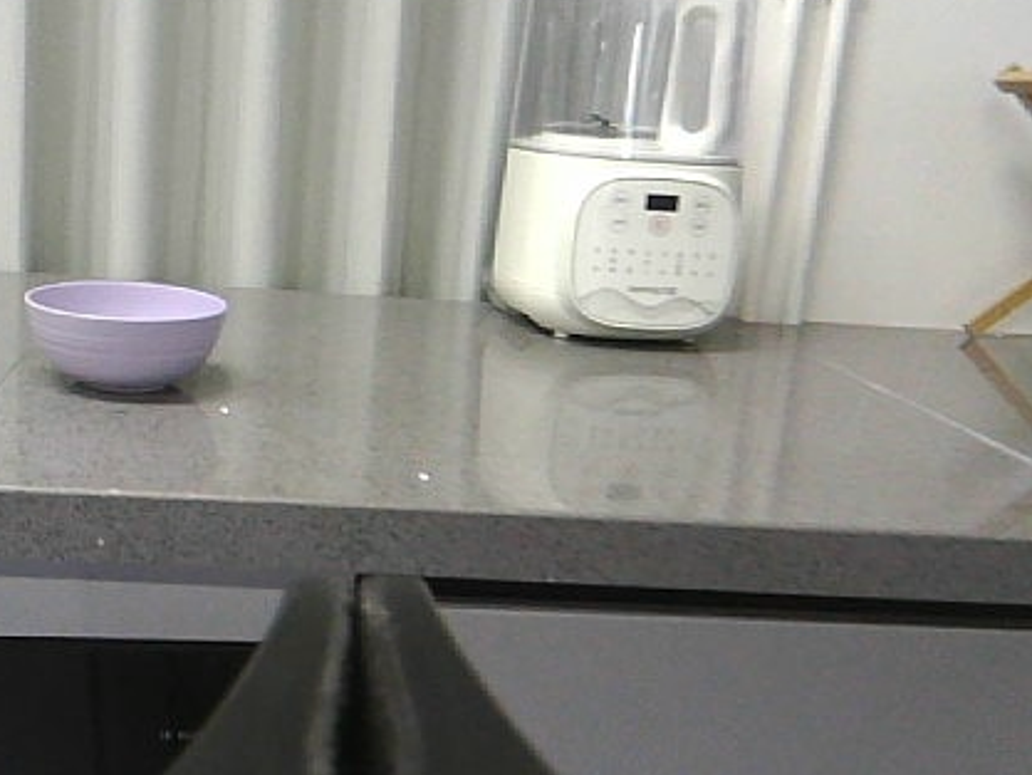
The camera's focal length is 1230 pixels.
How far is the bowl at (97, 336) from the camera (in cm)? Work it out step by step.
True span: about 11.7 cm
Edge pixels: (33, 336), (216, 336)
Apparent span = 216 - 33 = 183 px
Depth = focal length * true span / apparent span = 1230 * 11.7 / 183 = 78.6 cm
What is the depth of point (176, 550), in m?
0.637
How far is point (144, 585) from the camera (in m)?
0.654
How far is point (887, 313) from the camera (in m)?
1.329
